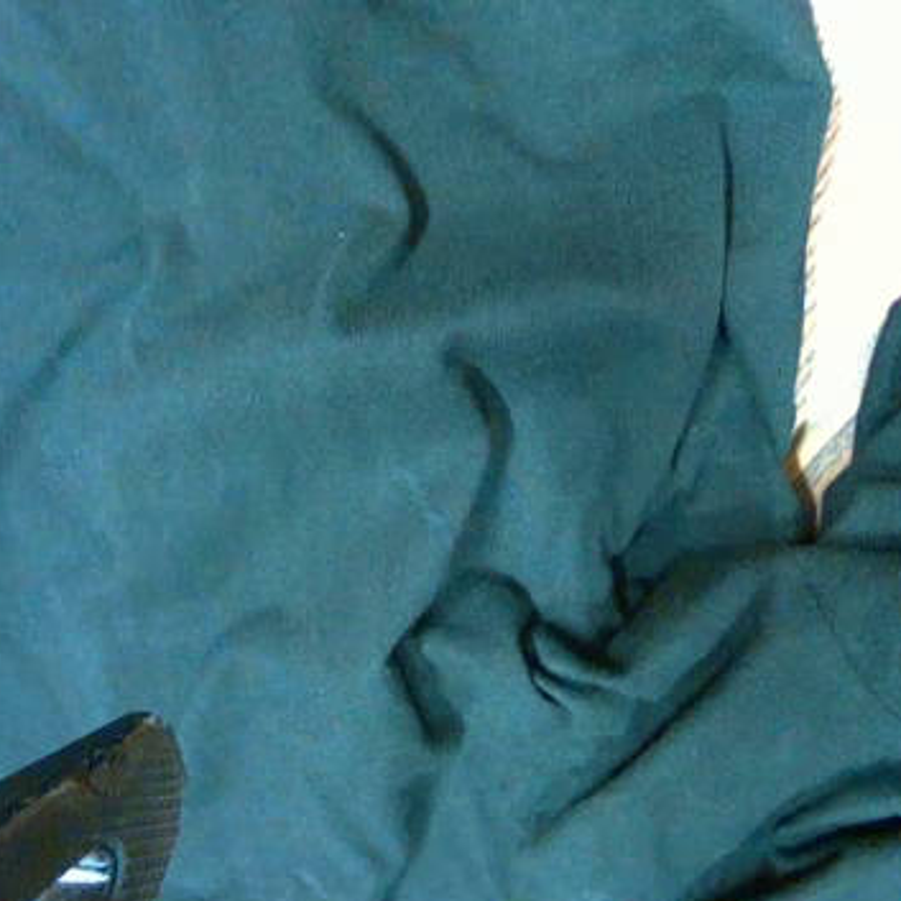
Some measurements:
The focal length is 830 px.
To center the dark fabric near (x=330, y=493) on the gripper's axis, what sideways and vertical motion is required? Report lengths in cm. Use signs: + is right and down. -6.7, 3.6
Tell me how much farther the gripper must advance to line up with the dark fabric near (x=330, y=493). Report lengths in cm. 13.7
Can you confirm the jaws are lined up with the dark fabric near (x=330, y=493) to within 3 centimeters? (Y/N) N.
